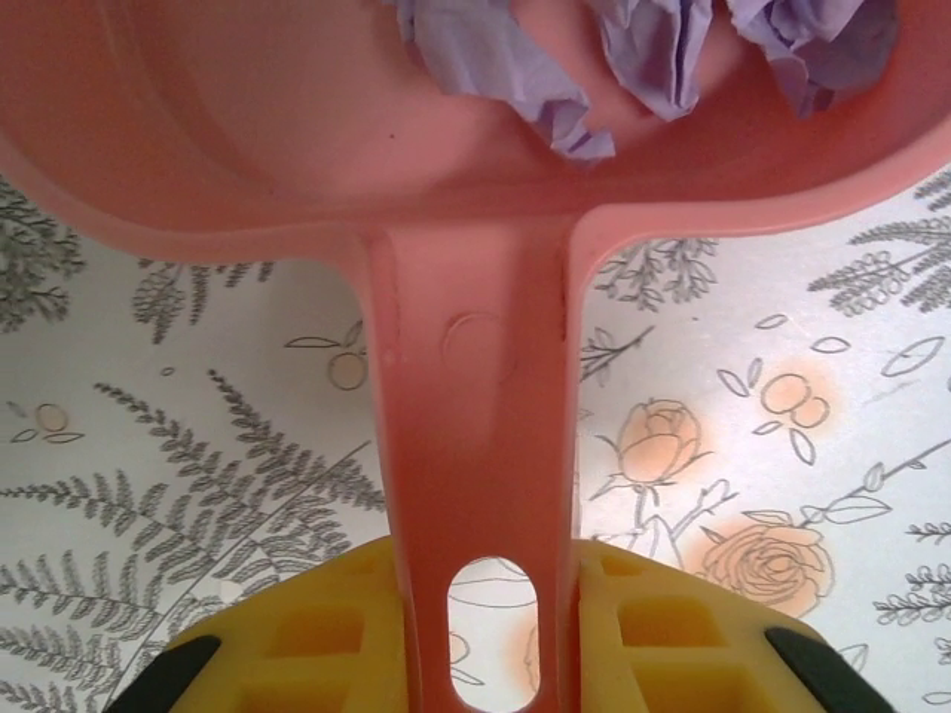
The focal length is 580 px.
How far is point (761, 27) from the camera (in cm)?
8.9
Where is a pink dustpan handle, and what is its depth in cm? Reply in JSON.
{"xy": [467, 308], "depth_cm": 6.6}
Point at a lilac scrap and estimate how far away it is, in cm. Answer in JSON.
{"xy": [477, 52], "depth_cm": 9.3}
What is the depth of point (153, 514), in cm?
13.8
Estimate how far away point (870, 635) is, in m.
0.125
